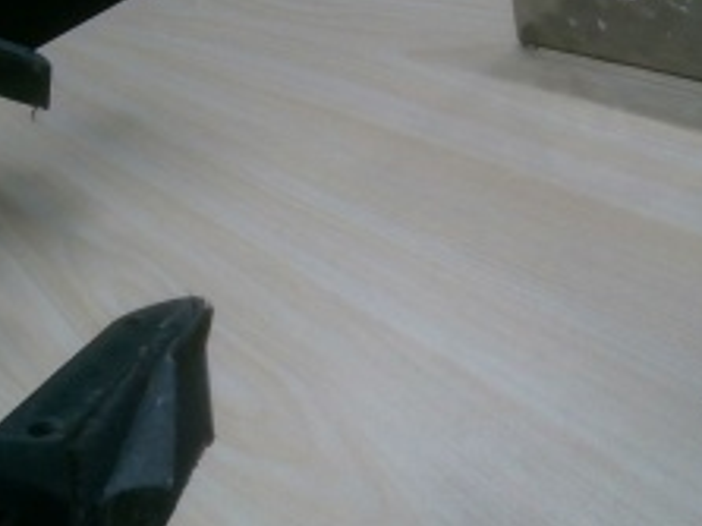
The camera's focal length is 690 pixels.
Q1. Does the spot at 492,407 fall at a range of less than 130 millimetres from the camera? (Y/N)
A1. N

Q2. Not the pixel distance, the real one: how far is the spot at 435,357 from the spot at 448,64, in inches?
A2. About 6.8 inches, straight-line.

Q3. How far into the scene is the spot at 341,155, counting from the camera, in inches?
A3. 11.6 inches.

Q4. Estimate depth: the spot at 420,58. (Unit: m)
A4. 0.336 metres from the camera.

